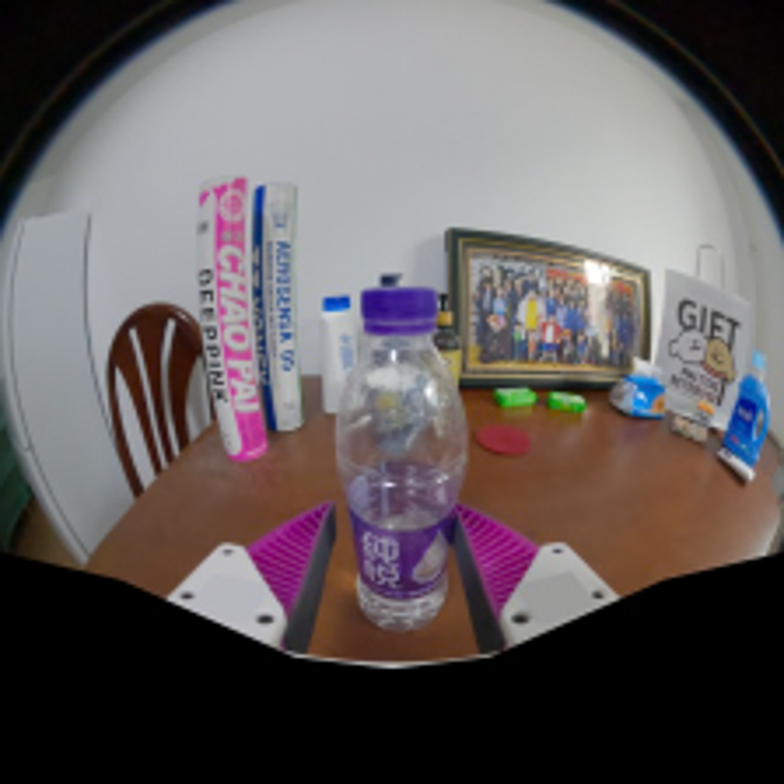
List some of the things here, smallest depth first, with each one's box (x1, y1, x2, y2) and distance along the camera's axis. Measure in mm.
- pink cylindrical tube: [196, 178, 266, 462]; 320 mm
- blue toothpaste tube: [252, 182, 304, 430]; 349 mm
- red round coaster: [476, 427, 532, 455]; 451 mm
- white bottle: [322, 298, 357, 413]; 484 mm
- blue tissue pack: [609, 374, 665, 420]; 492 mm
- brown wooden chair: [108, 304, 203, 497]; 538 mm
- small green packet: [550, 392, 588, 413]; 544 mm
- dark glass bottle: [434, 294, 462, 385]; 546 mm
- small green packet: [494, 388, 539, 410]; 562 mm
- framed group photo: [444, 228, 651, 388]; 619 mm

